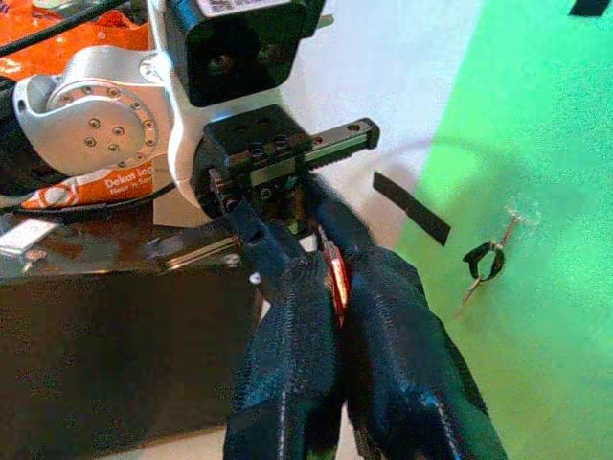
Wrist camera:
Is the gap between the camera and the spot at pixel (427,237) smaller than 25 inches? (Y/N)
Y
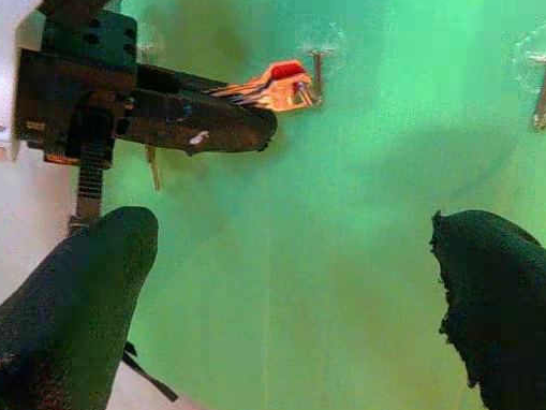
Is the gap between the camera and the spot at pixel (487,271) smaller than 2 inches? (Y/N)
N
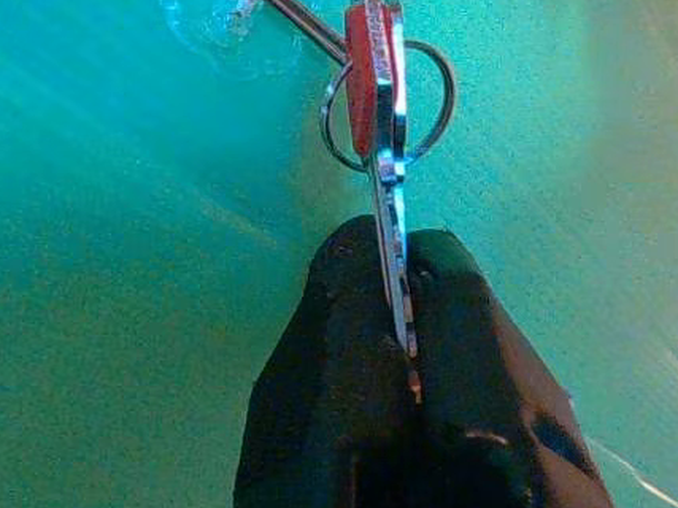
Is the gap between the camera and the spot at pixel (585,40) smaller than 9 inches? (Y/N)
Y
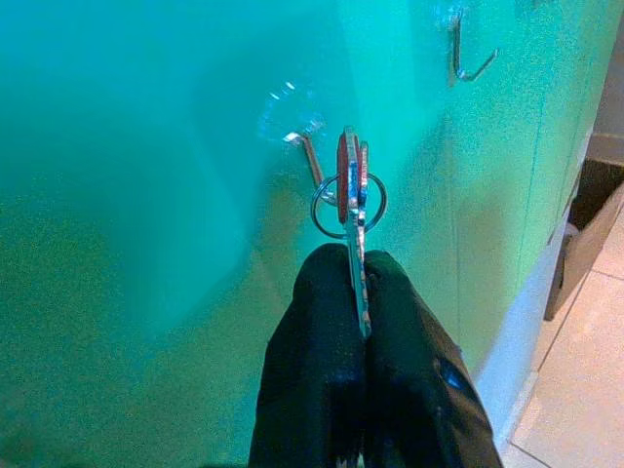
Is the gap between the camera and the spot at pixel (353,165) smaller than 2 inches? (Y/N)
N
